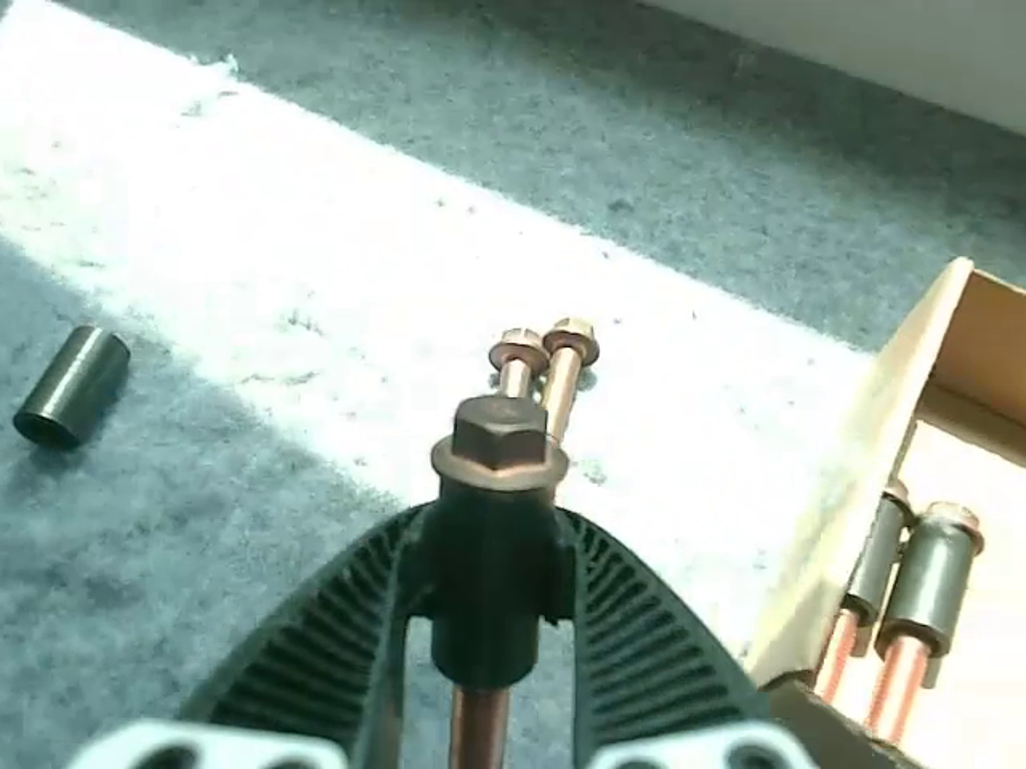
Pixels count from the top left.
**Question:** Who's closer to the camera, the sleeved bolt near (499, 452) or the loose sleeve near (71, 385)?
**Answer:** The sleeved bolt.

